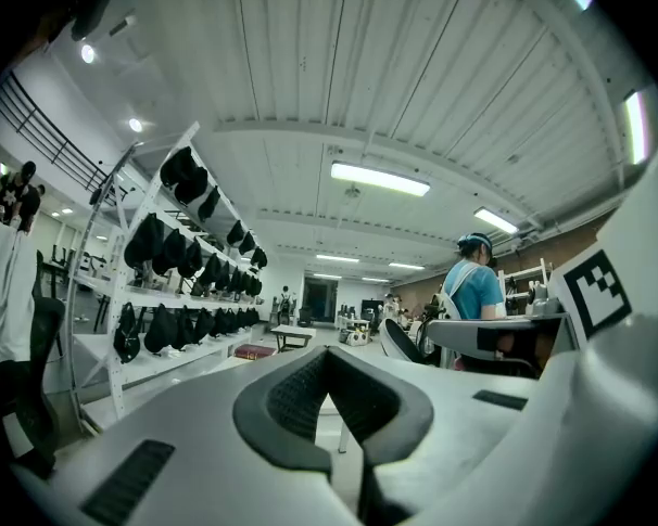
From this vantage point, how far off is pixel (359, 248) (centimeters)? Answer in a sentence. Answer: From the lens, pixel (359, 248) is about 468.1 centimeters away.
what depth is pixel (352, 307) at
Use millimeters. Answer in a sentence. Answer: Looking through the camera, pixel (352, 307) is about 5069 millimeters away.
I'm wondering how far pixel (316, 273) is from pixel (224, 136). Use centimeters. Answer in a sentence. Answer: The distance of pixel (224, 136) from pixel (316, 273) is about 419.3 centimeters.
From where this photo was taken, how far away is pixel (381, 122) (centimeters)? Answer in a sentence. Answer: Measured from the camera, pixel (381, 122) is 131.8 centimeters away.
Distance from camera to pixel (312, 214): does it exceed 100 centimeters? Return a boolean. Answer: True
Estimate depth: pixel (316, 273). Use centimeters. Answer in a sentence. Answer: Pixel (316, 273) appears at a camera distance of 507.2 centimeters.
